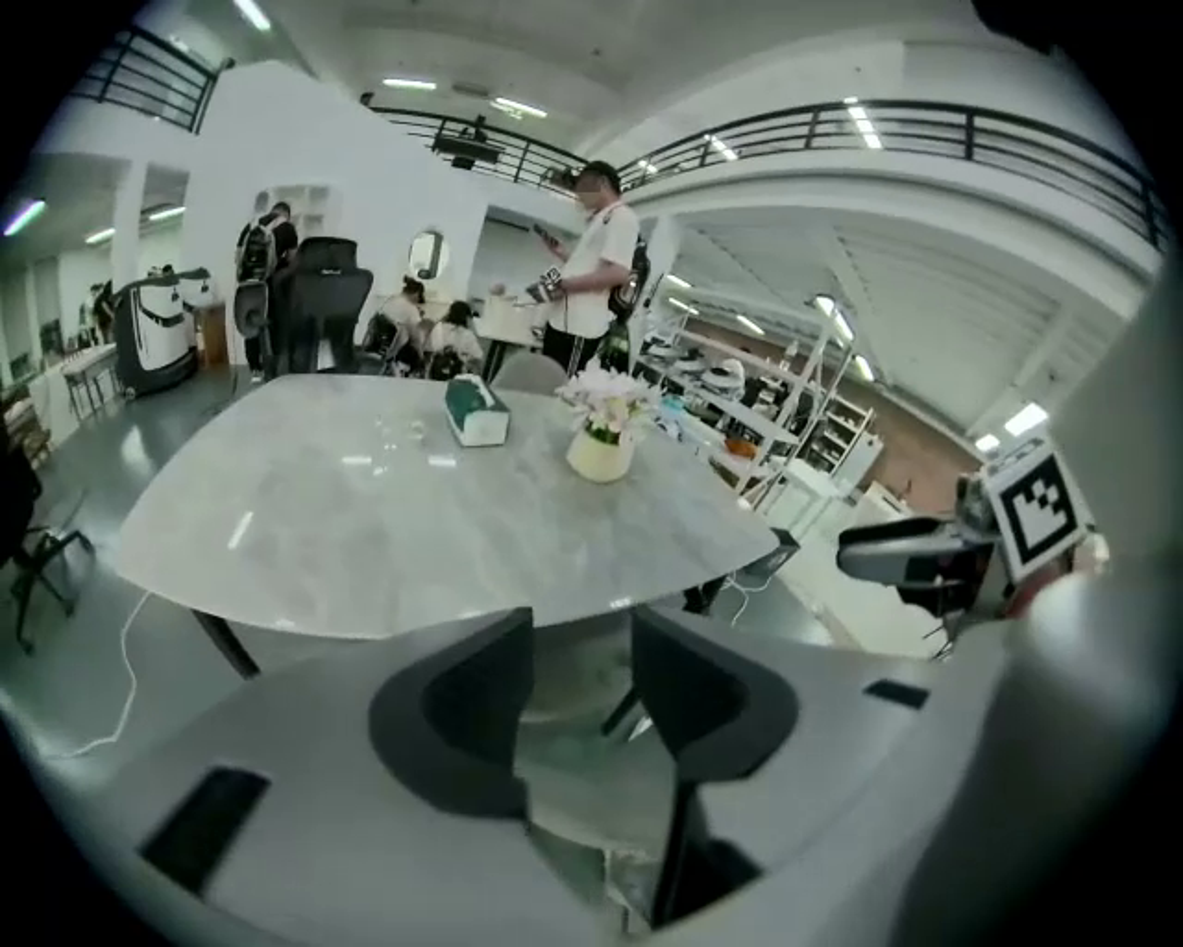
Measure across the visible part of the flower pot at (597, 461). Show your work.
Actual size ≈ 11.6 cm
Edges: (568, 454), (631, 457)
Size in the image = √((631 - 568)² + (457 - 454)²) = 63 px
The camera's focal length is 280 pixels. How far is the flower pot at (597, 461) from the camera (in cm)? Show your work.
Depth = focal length · actual size / size in the image = 280 · 11.6 / 63 = 51.6 cm
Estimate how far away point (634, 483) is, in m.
0.55
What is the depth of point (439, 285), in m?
2.66
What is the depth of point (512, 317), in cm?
151.4
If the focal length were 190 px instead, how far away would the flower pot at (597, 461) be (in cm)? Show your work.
Depth = focal length · actual size / size in the image = 190 · 11.6 / 63 = 35.0 cm
